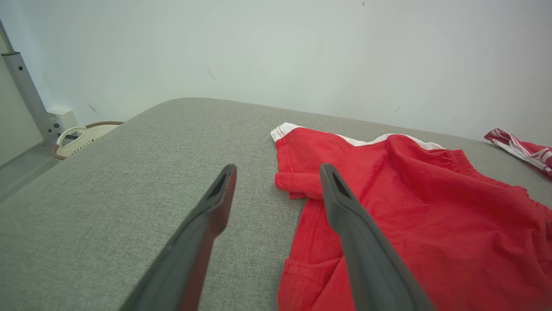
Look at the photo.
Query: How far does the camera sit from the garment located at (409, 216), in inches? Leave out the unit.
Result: 8.4
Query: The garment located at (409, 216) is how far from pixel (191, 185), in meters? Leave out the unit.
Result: 0.237
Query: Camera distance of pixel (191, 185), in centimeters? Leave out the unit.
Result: 23.2
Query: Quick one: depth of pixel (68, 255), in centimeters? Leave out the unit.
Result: 16.7
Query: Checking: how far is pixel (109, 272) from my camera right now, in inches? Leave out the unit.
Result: 6.3
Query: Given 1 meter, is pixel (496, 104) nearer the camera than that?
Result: Yes
